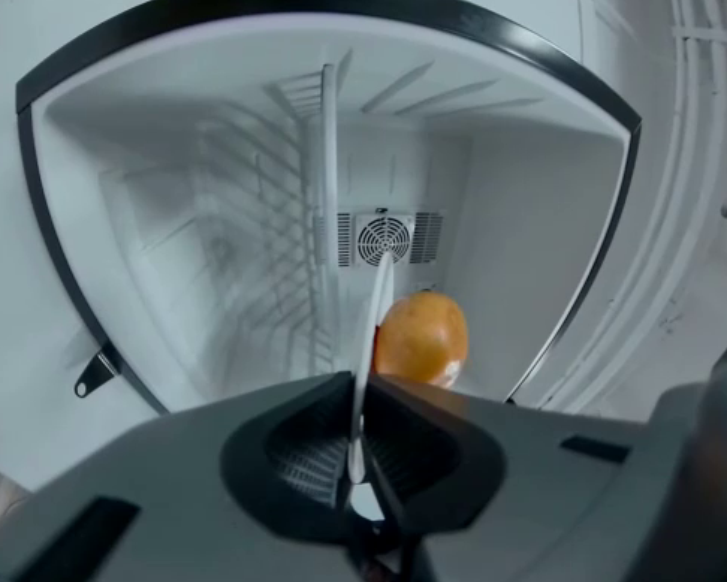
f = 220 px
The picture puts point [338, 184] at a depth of 280 millimetres.
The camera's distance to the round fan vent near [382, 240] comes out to 331 millimetres.
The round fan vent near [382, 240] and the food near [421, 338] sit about 214 millimetres from each other.
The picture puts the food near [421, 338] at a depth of 146 millimetres.
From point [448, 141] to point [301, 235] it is 253 millimetres.
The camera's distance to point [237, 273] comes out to 325 millimetres.
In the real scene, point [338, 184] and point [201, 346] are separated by 278 millimetres, point to point.
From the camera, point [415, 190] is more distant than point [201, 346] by 53 millimetres.
